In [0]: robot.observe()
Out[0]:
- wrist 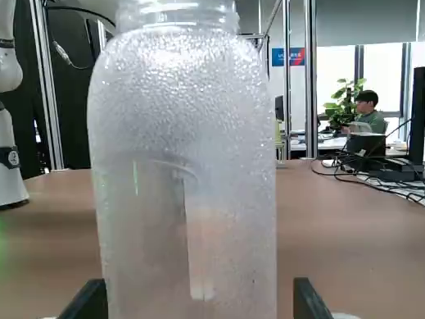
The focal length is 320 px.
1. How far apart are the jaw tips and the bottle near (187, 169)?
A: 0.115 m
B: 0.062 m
B
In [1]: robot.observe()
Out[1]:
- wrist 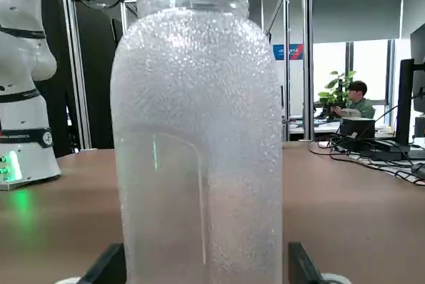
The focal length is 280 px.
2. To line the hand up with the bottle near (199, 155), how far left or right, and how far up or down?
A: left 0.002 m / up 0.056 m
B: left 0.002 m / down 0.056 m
A
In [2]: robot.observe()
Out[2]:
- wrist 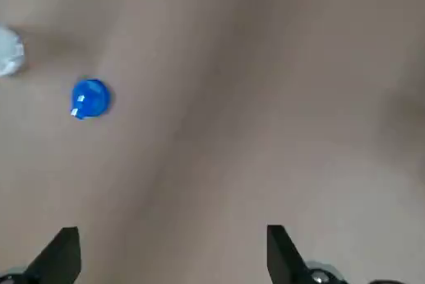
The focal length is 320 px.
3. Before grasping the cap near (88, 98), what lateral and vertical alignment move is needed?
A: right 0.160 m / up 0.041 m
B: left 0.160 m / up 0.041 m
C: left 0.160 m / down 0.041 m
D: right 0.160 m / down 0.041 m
B
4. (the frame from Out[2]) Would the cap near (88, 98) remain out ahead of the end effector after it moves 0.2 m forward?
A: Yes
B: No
A
